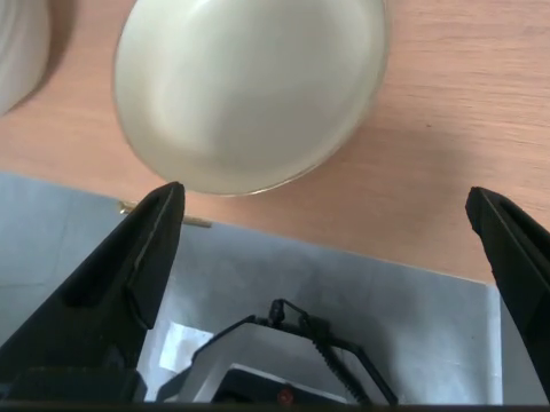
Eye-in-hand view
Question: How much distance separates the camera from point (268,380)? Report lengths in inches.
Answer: It's 28.9 inches away.

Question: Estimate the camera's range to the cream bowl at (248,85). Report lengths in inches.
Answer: 8.5 inches, roughly.

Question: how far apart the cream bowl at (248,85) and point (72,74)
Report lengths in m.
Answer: 0.129 meters or so.

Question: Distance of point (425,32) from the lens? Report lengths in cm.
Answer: Maybe 18.6 centimeters.

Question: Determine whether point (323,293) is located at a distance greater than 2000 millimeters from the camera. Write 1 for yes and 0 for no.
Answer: 0

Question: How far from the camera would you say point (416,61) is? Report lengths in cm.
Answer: About 18.6 centimeters.

